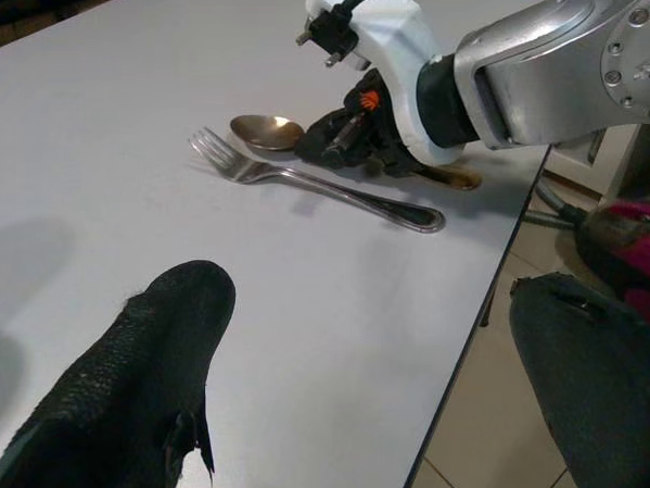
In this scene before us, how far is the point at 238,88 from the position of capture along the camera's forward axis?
409 mm

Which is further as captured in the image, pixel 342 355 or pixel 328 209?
pixel 328 209

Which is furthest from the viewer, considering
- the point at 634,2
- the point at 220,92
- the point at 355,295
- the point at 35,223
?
the point at 220,92

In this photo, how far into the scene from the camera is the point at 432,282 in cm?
24.2

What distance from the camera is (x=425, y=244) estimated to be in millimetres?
259

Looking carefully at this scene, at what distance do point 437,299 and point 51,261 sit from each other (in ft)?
0.787

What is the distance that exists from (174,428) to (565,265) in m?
1.153

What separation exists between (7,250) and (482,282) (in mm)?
305

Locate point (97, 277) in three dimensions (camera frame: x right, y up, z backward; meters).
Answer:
(-0.137, -0.020, -0.266)

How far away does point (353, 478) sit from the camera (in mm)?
176

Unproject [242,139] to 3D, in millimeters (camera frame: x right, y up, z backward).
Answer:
(-64, 81, -343)

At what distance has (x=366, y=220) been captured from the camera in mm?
274

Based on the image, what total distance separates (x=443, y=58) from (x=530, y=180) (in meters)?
0.110

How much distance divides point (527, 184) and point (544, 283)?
219 millimetres

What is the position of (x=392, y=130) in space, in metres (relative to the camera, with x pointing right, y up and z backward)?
(0.039, 0.066, -0.259)

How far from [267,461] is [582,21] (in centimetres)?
22.3

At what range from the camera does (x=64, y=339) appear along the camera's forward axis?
0.238 meters

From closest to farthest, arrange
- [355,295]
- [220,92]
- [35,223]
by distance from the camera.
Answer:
1. [355,295]
2. [35,223]
3. [220,92]

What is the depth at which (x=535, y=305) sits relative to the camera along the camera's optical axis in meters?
0.090

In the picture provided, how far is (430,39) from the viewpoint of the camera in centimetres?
23.5

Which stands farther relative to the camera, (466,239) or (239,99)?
(239,99)

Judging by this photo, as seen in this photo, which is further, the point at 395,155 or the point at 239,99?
the point at 239,99

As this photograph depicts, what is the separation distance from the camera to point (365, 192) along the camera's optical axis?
0.289m
